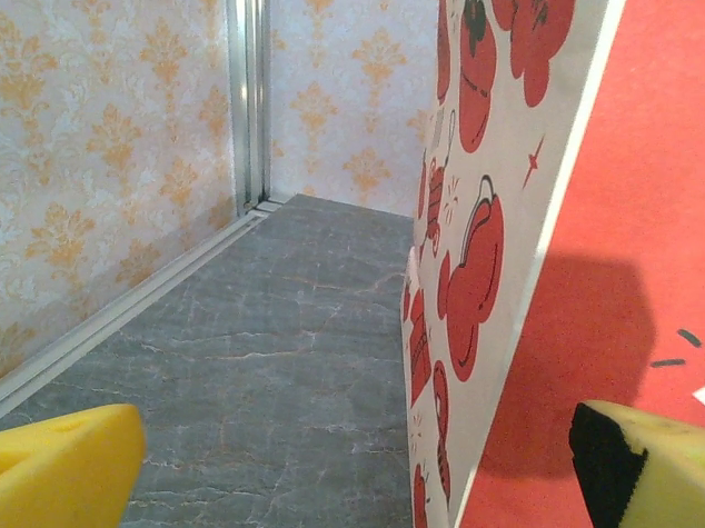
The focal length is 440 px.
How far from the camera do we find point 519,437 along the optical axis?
11.3cm

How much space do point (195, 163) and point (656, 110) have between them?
459 mm

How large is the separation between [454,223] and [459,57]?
59 millimetres

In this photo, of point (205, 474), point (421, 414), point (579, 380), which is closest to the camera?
point (579, 380)

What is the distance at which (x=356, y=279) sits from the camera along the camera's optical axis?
377 mm

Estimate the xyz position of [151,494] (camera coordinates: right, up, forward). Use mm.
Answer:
(-93, -107, 200)

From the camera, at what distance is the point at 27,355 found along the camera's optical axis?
1.063ft

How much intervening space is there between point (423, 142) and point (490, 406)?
422 millimetres

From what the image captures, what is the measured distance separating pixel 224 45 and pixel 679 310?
493 mm

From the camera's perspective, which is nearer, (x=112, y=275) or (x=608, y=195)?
(x=608, y=195)

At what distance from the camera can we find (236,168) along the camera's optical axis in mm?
539

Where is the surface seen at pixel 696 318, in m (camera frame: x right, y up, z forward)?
(0.071, -0.011, 0.090)

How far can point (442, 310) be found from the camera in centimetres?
16.2

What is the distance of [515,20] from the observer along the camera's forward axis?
4.04 inches

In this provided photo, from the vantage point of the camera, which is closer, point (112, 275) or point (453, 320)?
point (453, 320)

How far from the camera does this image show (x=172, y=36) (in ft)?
1.292

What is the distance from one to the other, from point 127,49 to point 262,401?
304mm

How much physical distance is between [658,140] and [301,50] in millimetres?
477

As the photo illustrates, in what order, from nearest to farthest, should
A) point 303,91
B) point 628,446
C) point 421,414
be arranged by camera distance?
point 628,446, point 421,414, point 303,91

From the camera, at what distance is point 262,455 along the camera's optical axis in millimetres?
222

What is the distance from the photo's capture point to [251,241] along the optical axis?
42.0 cm

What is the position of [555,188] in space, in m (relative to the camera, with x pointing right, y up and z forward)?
(0.037, 0.014, 0.080)

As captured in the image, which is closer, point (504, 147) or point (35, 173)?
point (504, 147)
